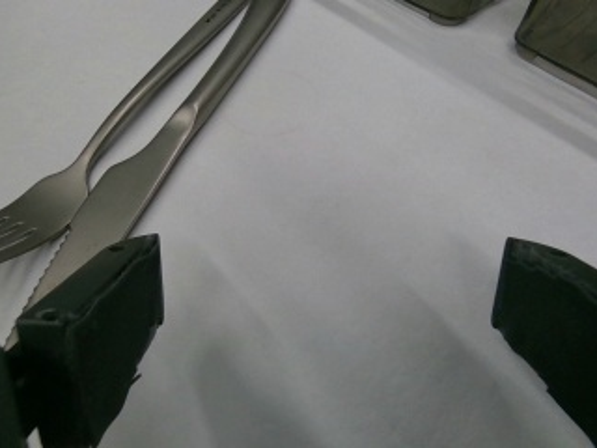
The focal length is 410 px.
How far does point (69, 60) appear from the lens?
0.18m

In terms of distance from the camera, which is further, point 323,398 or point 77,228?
point 77,228

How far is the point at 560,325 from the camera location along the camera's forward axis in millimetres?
74

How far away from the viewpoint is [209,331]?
110 mm

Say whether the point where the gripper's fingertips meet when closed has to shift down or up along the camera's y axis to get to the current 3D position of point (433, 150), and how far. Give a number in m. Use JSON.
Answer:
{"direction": "up", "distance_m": 0.033}

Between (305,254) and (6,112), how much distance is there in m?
0.14

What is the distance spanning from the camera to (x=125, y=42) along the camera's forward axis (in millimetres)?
184

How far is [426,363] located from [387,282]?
2.4cm

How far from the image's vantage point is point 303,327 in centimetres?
11.1

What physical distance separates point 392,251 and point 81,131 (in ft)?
0.41

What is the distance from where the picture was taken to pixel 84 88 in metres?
0.17

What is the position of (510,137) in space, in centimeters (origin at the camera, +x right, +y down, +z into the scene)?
(7.8, -3.2, 15.0)

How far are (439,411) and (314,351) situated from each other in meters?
0.03

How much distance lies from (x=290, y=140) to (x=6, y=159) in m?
0.10

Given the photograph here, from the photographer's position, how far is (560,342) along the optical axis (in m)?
0.07

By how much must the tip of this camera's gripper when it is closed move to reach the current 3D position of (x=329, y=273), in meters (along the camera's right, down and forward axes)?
(0.003, 0.008, 0.008)

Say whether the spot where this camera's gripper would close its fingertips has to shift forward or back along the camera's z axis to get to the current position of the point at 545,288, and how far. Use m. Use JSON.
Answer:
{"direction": "back", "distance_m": 0.035}

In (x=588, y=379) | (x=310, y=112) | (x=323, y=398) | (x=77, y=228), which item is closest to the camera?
(x=588, y=379)

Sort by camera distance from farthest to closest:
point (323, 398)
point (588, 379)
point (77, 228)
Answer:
point (77, 228)
point (323, 398)
point (588, 379)

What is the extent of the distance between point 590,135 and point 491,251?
0.226 ft

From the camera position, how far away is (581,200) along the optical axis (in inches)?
5.30

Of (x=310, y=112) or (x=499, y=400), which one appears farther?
(x=310, y=112)

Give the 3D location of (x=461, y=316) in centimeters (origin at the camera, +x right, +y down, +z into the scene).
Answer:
(4.5, 2.5, 11.3)

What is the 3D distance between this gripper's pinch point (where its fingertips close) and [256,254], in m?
0.02

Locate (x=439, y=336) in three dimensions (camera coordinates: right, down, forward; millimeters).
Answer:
(38, 30, 110)

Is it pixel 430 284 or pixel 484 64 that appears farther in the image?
pixel 484 64

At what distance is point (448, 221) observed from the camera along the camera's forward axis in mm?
130
